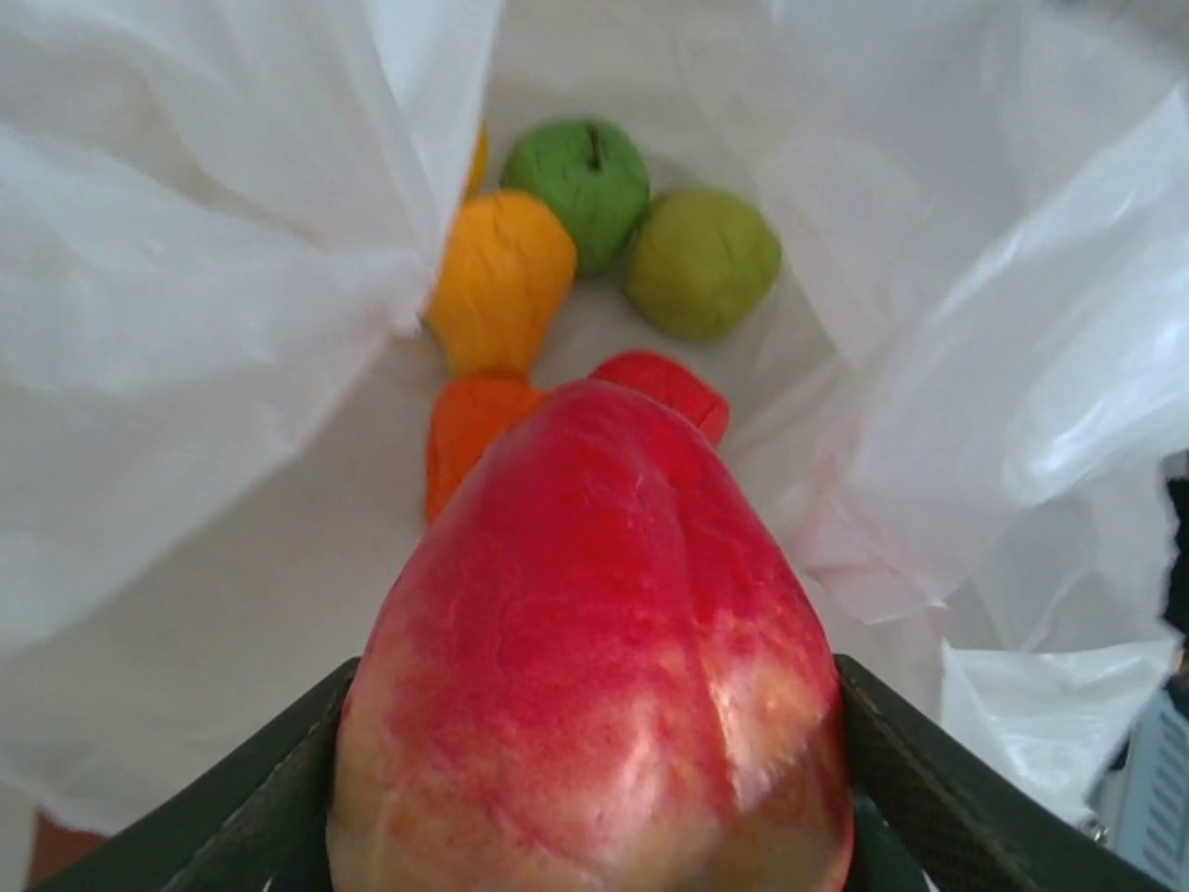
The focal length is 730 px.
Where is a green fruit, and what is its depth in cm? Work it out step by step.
Location: (584, 168)
Endpoints: (537, 129), (630, 237)
Apparent span = √((630 - 537)² + (237 - 129)²) = 143 px
True span ≈ 6.5 cm
Depth = focal length × true span / apparent span = 730 × 6.5 / 143 = 33.2 cm
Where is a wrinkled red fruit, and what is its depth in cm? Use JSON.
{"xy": [591, 705], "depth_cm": 6.8}
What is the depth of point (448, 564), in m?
0.081
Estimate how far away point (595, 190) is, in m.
0.325
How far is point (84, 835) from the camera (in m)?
0.197
